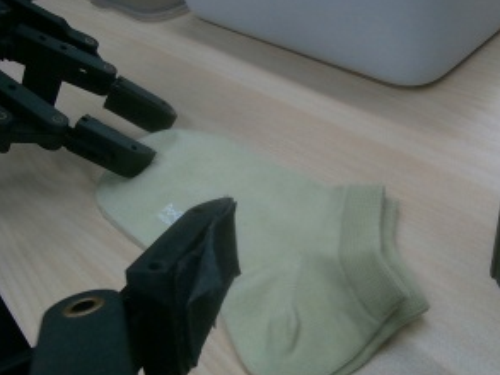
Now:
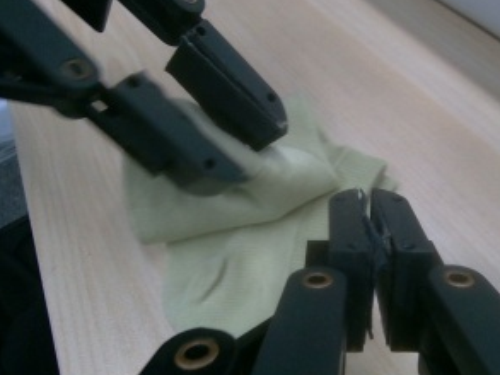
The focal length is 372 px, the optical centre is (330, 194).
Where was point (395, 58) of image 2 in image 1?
[248, 80]
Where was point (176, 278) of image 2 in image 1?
[101, 232]
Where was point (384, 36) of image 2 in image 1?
[240, 69]
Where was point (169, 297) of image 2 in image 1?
[97, 244]
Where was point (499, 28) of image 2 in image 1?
[309, 50]
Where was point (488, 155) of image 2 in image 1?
[311, 119]
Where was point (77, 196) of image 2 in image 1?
[8, 206]
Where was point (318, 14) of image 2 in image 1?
[191, 64]
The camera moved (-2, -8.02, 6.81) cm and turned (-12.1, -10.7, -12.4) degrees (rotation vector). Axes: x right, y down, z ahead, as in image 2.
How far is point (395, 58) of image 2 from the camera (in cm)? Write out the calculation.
In image 1: (248, 80)
Lens distortion: small
Without the rotation = (248, 80) rotated by (12.1, 10.7, 12.4) degrees = (351, -19)
Disparity in y = -19 - 58 = -77 px
Pixels from centre = -19 - 194 = -213 px
Depth = (focal length * move down - pixels from centre * move ahead) / disparity = (372 * (-8.02) - (-213) * 6.81) / (-77) = (-2983.44 - (-1450.53)) / (-77) = -1532.91 / (-77) = 19.9 cm
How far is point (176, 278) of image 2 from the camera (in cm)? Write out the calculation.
In image 1: (101, 232)
Lens distortion: small
Without the rotation = (101, 232) rotated by (12.1, 10.7, 12.4) degrees = (191, 114)
Disparity in y = 114 - 278 = -164 px
Pixels from centre = 114 - 194 = -80 px
Depth = (focal length * move down - pixels from centre * move ahead) / disparity = (372 * (-8.02) - (-80) * 6.81) / (-164) = (-2983.44 - (-544.8)) / (-164) = -2438.64 / (-164) = 14.9 cm
